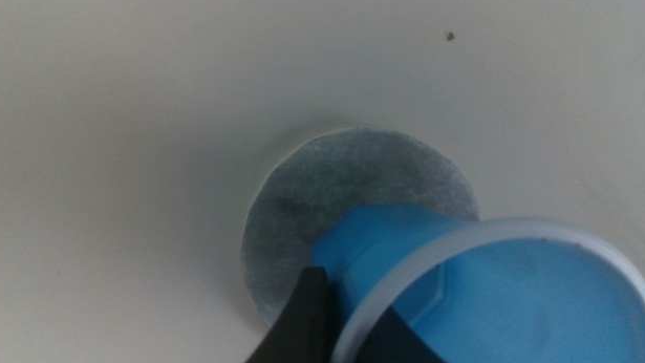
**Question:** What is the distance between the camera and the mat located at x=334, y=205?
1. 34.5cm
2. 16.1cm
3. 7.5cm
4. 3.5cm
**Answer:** 2.

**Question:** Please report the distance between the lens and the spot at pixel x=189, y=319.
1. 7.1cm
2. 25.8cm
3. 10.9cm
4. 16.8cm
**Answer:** 4.

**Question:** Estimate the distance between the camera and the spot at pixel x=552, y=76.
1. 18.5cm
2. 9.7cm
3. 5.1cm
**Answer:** 1.

